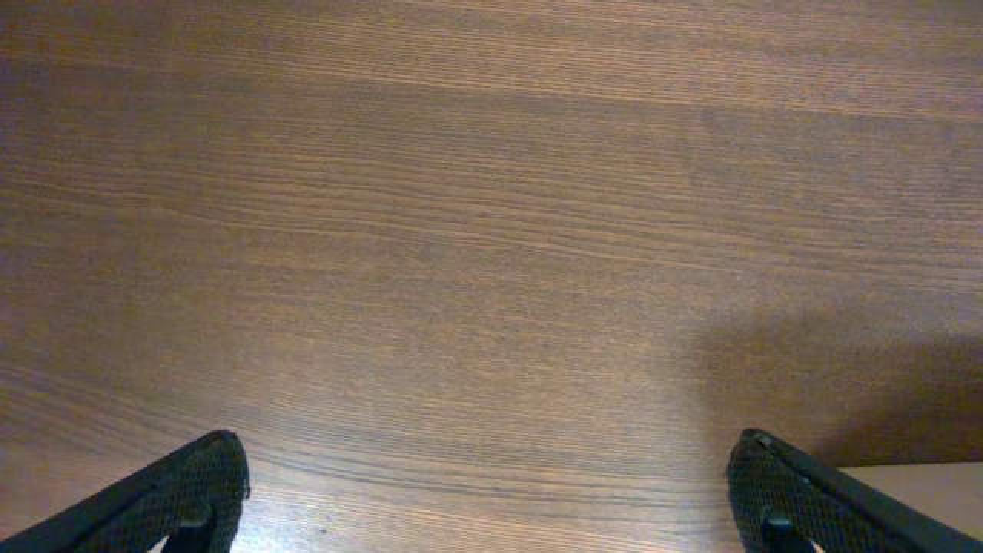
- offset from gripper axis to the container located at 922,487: 0.263 metres to the right and 0.176 metres down.
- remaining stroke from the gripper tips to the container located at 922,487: 0.145 metres.
